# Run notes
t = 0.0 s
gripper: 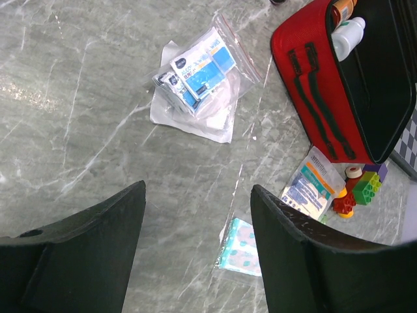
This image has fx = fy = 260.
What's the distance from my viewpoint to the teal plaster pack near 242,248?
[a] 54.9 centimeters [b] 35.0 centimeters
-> [b] 35.0 centimeters
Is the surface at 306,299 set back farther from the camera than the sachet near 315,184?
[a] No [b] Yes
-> [a] No
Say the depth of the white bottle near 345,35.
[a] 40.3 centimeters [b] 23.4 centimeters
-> [a] 40.3 centimeters
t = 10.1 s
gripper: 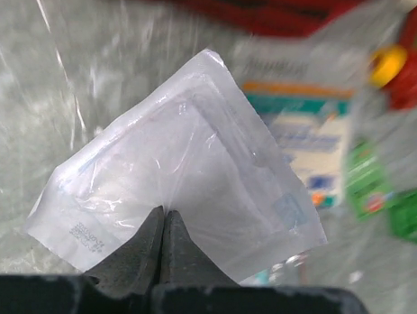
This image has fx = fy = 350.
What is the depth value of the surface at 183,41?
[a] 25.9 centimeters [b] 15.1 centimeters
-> [a] 25.9 centimeters
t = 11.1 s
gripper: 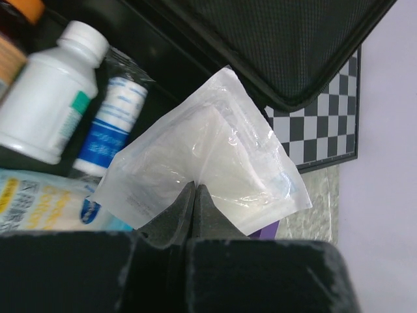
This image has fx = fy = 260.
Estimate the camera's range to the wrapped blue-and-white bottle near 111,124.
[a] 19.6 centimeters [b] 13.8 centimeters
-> [a] 19.6 centimeters
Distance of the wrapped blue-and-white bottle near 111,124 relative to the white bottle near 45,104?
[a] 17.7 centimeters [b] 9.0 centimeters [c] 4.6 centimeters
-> [c] 4.6 centimeters
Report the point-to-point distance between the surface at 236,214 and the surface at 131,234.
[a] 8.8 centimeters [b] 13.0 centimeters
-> [b] 13.0 centimeters
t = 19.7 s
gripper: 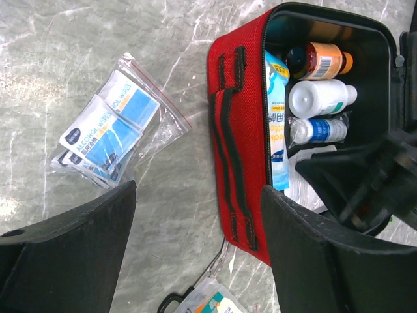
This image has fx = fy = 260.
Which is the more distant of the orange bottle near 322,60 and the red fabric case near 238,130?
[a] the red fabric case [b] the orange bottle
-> [b] the orange bottle
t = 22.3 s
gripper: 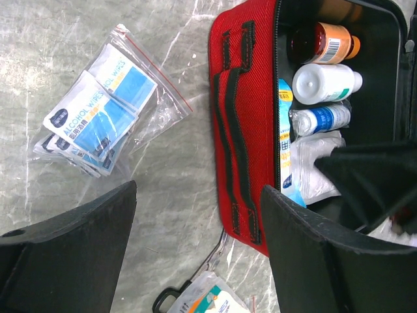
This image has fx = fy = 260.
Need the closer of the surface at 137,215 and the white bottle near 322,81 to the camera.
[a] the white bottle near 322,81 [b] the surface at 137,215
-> [b] the surface at 137,215
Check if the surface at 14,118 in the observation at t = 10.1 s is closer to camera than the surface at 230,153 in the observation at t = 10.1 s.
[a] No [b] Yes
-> [a] No
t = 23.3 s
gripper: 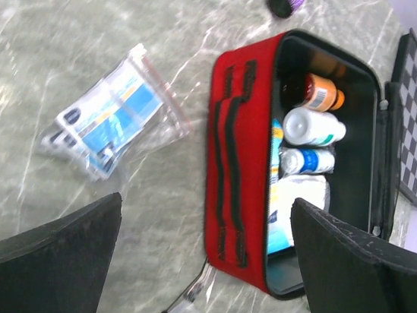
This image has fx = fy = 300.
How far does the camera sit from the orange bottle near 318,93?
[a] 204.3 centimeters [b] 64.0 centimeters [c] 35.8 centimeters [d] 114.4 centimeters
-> [c] 35.8 centimeters
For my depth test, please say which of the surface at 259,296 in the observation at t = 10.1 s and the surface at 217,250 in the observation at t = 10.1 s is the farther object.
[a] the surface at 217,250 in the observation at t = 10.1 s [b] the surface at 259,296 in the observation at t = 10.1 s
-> [a] the surface at 217,250 in the observation at t = 10.1 s
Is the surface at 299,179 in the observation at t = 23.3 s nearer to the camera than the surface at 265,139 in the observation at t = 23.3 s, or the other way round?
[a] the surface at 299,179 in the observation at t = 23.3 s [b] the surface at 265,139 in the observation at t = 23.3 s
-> [b] the surface at 265,139 in the observation at t = 23.3 s
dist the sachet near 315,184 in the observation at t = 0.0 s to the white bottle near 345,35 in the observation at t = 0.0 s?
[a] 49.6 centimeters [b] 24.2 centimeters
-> [b] 24.2 centimeters
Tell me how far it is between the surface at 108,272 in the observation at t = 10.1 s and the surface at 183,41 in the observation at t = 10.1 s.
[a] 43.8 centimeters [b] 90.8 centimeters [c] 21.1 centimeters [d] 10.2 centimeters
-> [c] 21.1 centimeters
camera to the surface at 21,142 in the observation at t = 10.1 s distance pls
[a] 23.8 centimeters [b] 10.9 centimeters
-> [a] 23.8 centimeters
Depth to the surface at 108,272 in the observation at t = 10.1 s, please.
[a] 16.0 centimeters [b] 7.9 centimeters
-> [b] 7.9 centimeters
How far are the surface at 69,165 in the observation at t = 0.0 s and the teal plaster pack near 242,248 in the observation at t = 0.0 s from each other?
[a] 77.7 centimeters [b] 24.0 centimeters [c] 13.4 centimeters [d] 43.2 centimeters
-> [b] 24.0 centimeters
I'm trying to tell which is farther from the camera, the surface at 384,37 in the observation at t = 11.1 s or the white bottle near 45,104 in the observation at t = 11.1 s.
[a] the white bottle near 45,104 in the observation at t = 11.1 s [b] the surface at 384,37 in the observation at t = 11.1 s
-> [b] the surface at 384,37 in the observation at t = 11.1 s
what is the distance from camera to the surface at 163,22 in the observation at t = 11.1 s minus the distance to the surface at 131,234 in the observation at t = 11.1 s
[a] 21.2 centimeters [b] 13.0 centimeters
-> [b] 13.0 centimeters
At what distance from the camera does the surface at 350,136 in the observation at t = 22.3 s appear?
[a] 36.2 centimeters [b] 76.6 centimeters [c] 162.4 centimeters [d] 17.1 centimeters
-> [a] 36.2 centimeters
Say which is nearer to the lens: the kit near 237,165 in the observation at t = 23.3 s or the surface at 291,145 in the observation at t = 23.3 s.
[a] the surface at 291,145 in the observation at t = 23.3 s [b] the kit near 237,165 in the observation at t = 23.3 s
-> [b] the kit near 237,165 in the observation at t = 23.3 s
